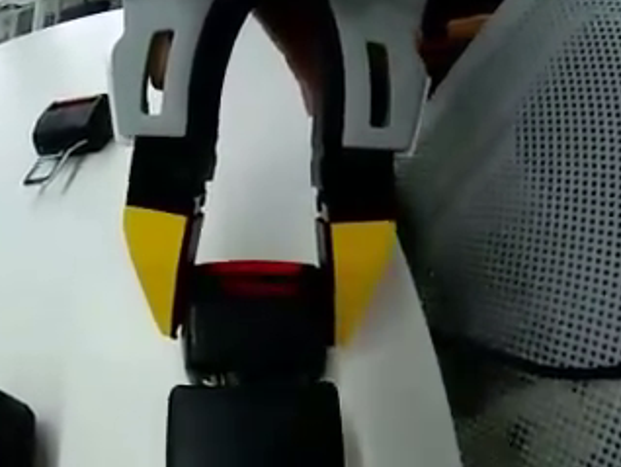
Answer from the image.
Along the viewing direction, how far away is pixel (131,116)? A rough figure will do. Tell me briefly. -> The range from the camera to pixel (131,116) is 4 inches.
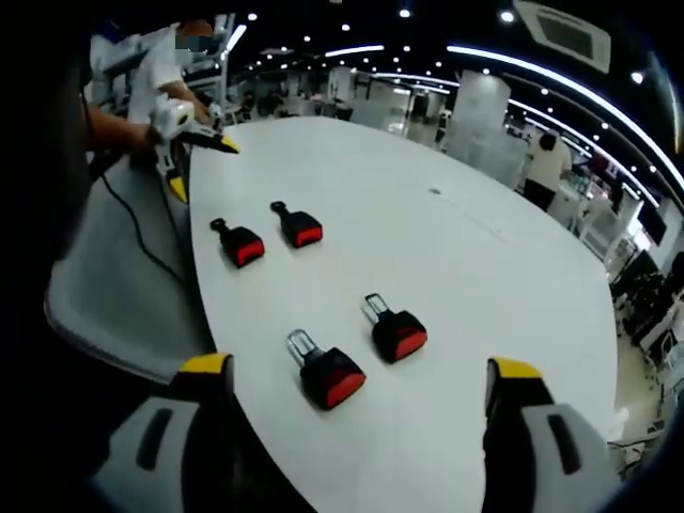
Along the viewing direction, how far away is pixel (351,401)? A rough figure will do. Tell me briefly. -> The range from the camera to pixel (351,401) is 8 inches.
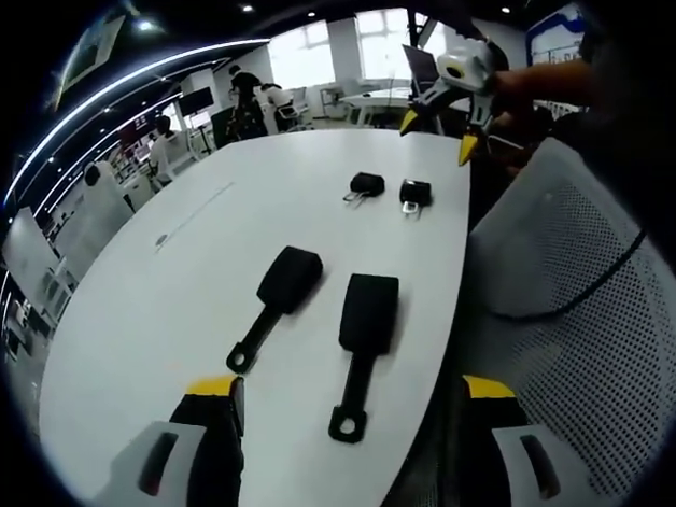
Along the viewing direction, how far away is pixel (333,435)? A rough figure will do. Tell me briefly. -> The range from the camera to pixel (333,435) is 6 inches.
